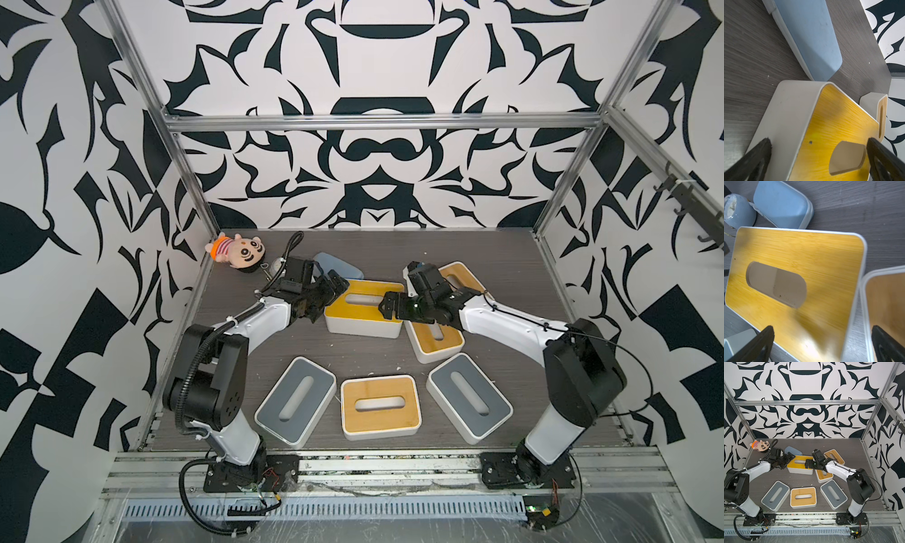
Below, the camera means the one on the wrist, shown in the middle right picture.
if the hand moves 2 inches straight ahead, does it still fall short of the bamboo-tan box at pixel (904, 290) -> nope
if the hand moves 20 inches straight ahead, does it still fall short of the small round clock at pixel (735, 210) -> nope
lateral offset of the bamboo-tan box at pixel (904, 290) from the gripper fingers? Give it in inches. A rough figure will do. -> 3 inches right
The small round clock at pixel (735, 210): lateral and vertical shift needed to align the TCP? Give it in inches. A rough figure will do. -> 9 inches left, 4 inches up
